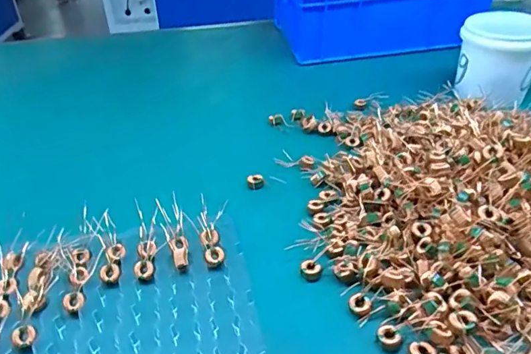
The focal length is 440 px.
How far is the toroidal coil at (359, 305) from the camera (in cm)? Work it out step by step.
Opposite edges: (359, 292), (359, 317)
Actual size ≈ 2.4 cm
Apparent size = 317 - 292 = 25 px
Distance = focal length · actual size / apparent size = 440 · 2.4 / 25 = 42.2 cm
